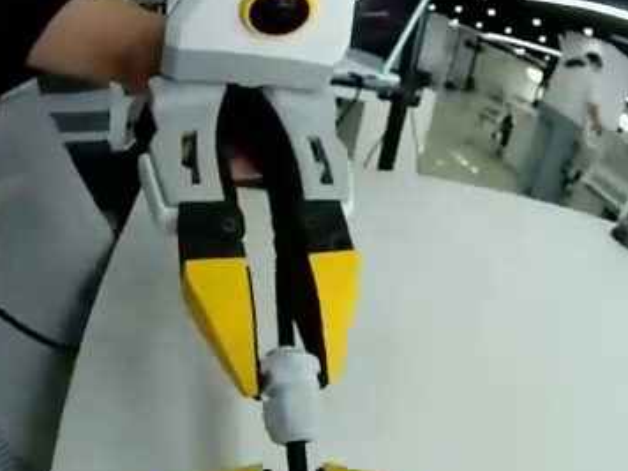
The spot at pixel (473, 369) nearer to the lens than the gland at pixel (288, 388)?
no
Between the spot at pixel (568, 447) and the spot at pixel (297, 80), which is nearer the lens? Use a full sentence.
Between the spot at pixel (568, 447) and the spot at pixel (297, 80), the nearer to the camera turns out to be the spot at pixel (297, 80).
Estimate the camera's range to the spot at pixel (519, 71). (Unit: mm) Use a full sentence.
Measured from the camera, the spot at pixel (519, 71) is 4318 mm away.
